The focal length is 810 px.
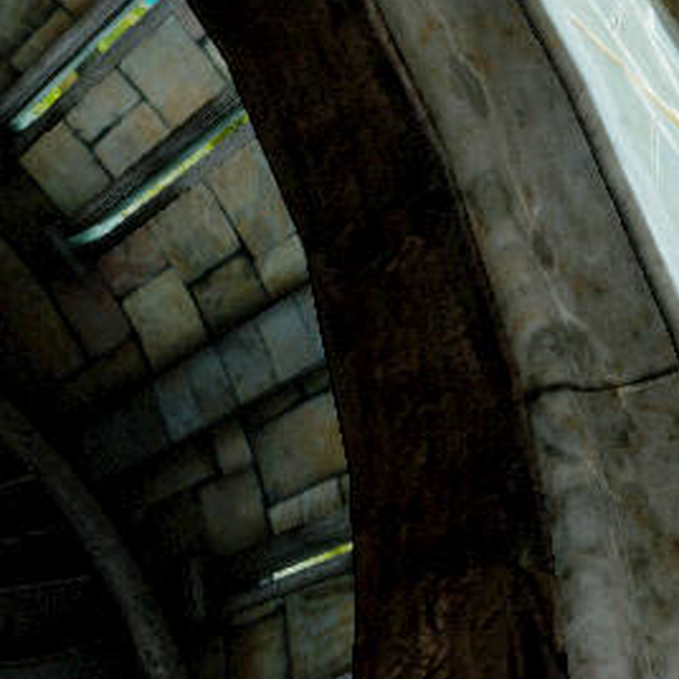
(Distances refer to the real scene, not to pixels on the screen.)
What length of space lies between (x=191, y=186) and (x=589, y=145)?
4426 millimetres

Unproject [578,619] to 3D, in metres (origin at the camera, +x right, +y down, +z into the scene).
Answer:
(0.30, 0.34, 1.04)

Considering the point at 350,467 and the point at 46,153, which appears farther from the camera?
the point at 46,153

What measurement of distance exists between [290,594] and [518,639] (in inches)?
175

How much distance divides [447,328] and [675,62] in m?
2.18

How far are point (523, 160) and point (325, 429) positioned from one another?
404cm

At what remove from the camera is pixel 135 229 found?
583cm

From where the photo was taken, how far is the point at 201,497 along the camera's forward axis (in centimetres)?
605

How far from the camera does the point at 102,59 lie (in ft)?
17.2

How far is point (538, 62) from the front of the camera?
1413mm

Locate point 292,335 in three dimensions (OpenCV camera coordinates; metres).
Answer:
(-0.29, -0.05, 5.30)

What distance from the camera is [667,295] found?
121cm

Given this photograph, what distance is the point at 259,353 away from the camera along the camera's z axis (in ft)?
18.0

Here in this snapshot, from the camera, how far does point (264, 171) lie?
5200 mm

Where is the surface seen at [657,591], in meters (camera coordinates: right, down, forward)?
(0.41, 0.32, 1.06)

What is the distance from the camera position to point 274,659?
539cm

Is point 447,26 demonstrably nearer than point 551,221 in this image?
No

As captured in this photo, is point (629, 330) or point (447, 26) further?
point (447, 26)

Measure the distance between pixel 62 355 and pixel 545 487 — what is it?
605 centimetres

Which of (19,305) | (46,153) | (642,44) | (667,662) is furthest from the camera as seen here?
(19,305)

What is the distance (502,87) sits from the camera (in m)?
1.44

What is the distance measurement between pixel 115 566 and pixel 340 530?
193cm

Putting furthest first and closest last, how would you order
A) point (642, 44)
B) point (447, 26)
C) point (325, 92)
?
point (642, 44) > point (325, 92) > point (447, 26)
